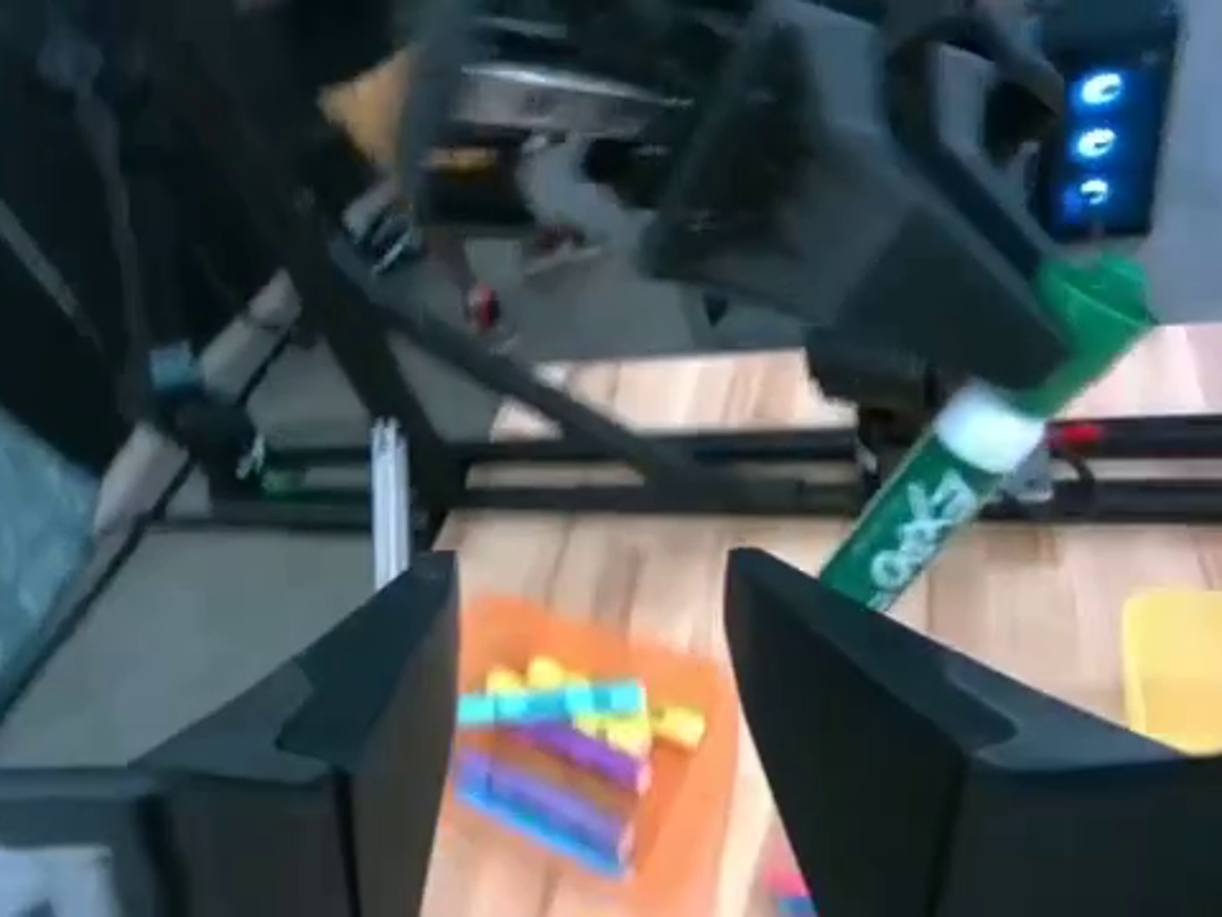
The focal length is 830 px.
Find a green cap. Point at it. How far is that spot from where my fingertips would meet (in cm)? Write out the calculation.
Where the fingertips would meet: pixel (608, 593), depth ≈ 10.9 cm
Green cap: pixel (1090, 294), depth ≈ 14.2 cm
Ahead = object depth − fingertip depth = 14.2 − 10.9 = 3.3 cm
Right of the fingertips ≈ 8.7 cm
Down from the fingertips ≈ -4.6 cm
Distance = √(ahead² + right² + down²) = √(3.3² + 8.7² + (-4.6)²) = 10.4 cm
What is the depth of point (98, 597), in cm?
221.7
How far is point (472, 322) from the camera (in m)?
2.562
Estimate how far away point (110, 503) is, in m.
2.478
